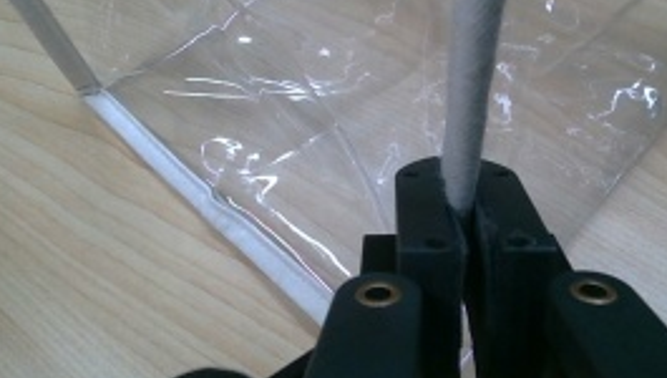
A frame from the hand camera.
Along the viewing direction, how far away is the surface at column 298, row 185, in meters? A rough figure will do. Roughly 0.23 meters.
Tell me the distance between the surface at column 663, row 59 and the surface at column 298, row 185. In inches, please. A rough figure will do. About 7 inches.
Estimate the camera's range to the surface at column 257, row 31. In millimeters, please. 273 millimeters, roughly.
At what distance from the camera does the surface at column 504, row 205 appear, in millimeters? It's about 88 millimeters away.
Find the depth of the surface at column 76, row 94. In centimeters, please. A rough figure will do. The surface at column 76, row 94 sits about 26 centimeters away.
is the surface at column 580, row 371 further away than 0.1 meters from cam No
